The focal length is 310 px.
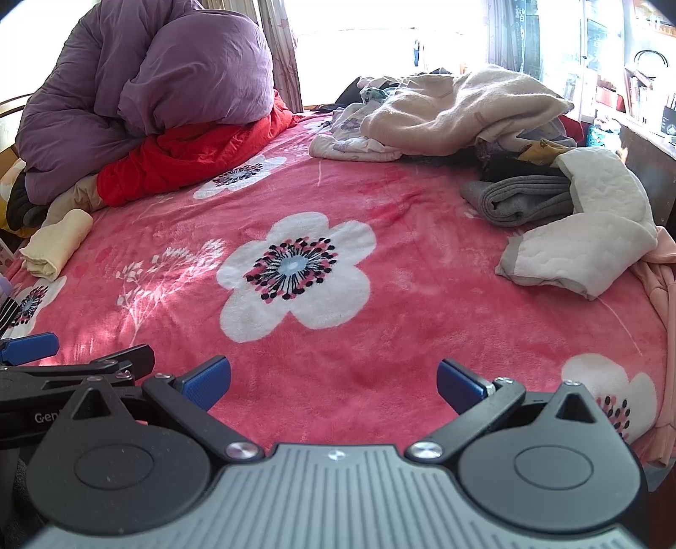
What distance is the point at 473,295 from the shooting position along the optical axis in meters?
0.340

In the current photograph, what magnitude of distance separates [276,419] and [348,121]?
0.736 m

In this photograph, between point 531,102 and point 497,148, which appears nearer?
point 531,102

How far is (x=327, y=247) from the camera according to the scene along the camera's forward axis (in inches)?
17.05

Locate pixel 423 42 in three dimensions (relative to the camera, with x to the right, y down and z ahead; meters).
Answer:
(0.986, -2.689, 2.596)

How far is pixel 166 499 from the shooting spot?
3.8cm

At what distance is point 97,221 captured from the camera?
62.6cm

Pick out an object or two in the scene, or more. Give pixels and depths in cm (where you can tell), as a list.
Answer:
- pale pink garment [661,287]
- white quilted garment [592,236]: 29.6 cm
- grey knit [519,200]: 39.9 cm
- beige fleece garment [460,110]: 46.6 cm

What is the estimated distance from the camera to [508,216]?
16.02 inches

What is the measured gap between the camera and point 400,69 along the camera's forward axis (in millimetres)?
2841

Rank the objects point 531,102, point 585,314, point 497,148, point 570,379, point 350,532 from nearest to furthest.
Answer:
point 350,532, point 570,379, point 585,314, point 531,102, point 497,148

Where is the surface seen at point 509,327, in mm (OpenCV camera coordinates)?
(190, 46, 299)

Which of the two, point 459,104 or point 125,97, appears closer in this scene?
point 459,104

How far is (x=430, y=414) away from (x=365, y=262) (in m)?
0.211

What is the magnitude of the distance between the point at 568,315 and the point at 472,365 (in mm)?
151

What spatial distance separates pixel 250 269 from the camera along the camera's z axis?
414 mm

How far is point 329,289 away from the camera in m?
0.372

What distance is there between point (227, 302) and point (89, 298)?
0.939 feet
